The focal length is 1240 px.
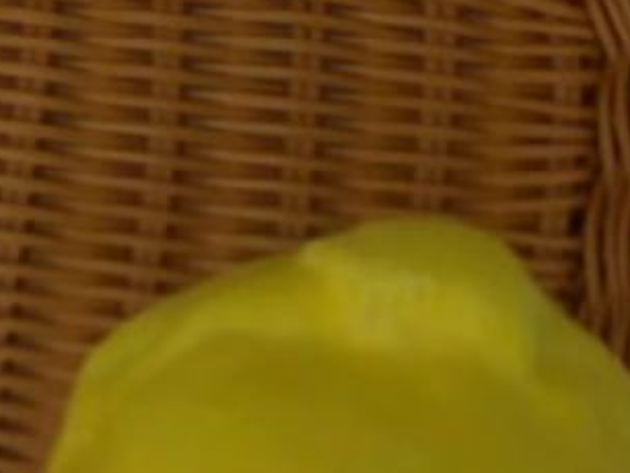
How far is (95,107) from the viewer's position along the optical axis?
230mm

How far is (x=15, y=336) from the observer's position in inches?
9.00

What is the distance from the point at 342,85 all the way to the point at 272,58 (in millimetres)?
14

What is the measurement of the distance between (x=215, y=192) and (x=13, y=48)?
4.6cm

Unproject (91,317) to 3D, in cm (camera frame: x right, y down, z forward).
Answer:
(-4.1, 1.5, 22.7)

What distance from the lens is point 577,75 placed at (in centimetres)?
23.4

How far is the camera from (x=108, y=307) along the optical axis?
22.9cm

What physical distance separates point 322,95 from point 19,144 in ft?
0.187

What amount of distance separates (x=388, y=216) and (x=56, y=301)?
6.3cm

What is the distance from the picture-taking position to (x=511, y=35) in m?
0.234

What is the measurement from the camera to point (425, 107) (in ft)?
0.764

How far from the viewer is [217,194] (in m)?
0.230

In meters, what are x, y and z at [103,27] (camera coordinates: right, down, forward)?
(-0.039, -0.039, 0.231)

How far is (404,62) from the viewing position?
23.4cm

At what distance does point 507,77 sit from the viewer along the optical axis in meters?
0.234

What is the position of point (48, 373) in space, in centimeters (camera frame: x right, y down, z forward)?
(-4.9, 2.5, 22.6)

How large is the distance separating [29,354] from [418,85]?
0.288 feet

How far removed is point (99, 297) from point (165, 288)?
1.2 centimetres
